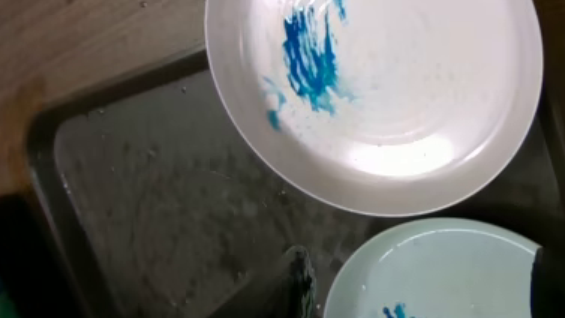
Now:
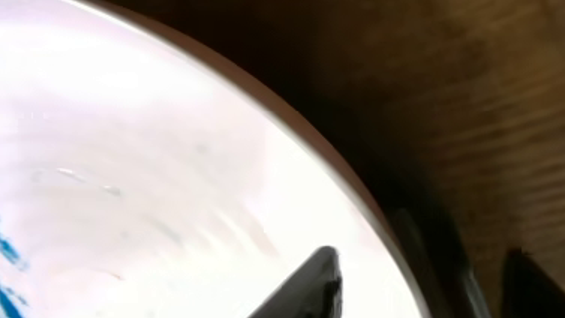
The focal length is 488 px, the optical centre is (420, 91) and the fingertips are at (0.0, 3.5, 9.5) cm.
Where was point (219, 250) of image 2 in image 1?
[437, 34]
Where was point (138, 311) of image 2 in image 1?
[389, 58]
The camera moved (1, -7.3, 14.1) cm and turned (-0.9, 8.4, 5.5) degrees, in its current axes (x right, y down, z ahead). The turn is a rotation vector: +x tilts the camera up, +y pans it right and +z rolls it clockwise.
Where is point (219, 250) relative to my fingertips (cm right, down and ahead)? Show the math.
Same point in image 1: (437, 34)
Lens distortion: small
With the camera's turn undone = (437, 34) rotated by (0.9, -8.4, -5.5) degrees = (359, 28)
Disparity in y = 28 - 250 = -222 px
Pixels from centre = 28 - 91 = -63 px
Depth = (focal length · move down - pixels from centre · move ahead) / disparity = (488 · (-7.3) - (-63) · 14.1) / (-222) = (-3562.4 - (-888.3)) / (-222) = -2674.1 / (-222) = 12.0 cm
Right of the camera = (x - centre x) · depth / focal length = (219 - 420) · 12.0 / 488 = -4.9 cm
Down from the camera = (y - centre y) · depth / focal length = (250 - 91) · 12.0 / 488 = 3.9 cm
Offset = (right, down, depth) - fingertips = (-4.9, 3.9, 12.0) - (0.0, 3.5, 9.5) = (-4.9, 0.4, 2.5) cm
Is that point where the fingertips would close? no
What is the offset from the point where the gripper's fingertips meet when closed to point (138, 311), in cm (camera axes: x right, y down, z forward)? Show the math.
Same point in image 1: (389, 58)
Lens distortion: small
With the camera's turn undone = (389, 58) rotated by (0.9, -8.4, -5.5) degrees = (312, 56)
Disparity in y = 56 - 311 = -255 px
Pixels from centre = 56 - 91 = -35 px
Depth = (focal length · move down - pixels from centre · move ahead) / disparity = (488 · (-7.3) - (-35) · 14.1) / (-255) = (-3562.4 - (-493.5)) / (-255) = -3068.9 / (-255) = 12.0 cm
Right of the camera = (x - centre x) · depth / focal length = (138 - 420) · 12.0 / 488 = -6.9 cm
Down from the camera = (y - centre y) · depth / focal length = (311 - 91) · 12.0 / 488 = 5.4 cm
Offset = (right, down, depth) - fingertips = (-6.9, 5.4, 12.0) - (0.0, 3.5, 9.5) = (-6.9, 1.9, 2.5) cm
Is that point where the fingertips would close? no
